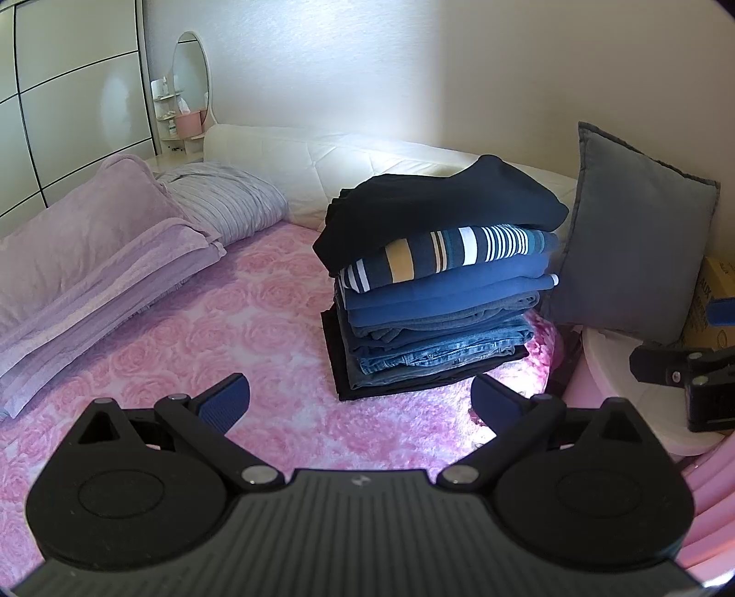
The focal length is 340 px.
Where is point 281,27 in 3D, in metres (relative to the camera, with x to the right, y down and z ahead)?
(-0.274, -0.924, 0.909)

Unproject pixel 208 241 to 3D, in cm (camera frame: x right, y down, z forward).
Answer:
(-39.4, -13.5, 82.8)

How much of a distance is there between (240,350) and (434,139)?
726 millimetres

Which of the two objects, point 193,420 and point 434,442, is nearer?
point 193,420

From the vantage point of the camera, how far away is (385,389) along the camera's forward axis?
56.8 centimetres

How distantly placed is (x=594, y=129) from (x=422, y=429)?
64.7 centimetres

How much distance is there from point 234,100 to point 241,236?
70.8 centimetres

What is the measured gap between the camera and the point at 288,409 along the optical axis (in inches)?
22.29

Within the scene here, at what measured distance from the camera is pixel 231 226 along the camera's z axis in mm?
921

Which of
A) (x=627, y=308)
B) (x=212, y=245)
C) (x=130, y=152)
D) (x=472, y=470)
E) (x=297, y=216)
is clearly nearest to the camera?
(x=472, y=470)

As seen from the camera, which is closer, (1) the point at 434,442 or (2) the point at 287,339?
(1) the point at 434,442

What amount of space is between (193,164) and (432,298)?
3.777 feet

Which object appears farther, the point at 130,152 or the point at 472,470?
the point at 130,152

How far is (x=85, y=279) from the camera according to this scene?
1.921 feet

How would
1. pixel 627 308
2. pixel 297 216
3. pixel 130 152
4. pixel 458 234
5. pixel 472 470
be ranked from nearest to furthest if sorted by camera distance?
pixel 472 470
pixel 458 234
pixel 627 308
pixel 297 216
pixel 130 152

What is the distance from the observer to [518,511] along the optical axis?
0.047m

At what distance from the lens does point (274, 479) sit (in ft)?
0.198

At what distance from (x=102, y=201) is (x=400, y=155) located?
777 millimetres

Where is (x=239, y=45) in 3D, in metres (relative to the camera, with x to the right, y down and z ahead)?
(-0.480, -0.984, 1.041)

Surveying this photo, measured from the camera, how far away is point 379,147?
2.848 ft

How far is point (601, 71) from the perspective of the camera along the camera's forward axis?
0.514 m

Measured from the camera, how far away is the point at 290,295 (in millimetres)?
806

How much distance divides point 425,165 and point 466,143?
0.526 ft
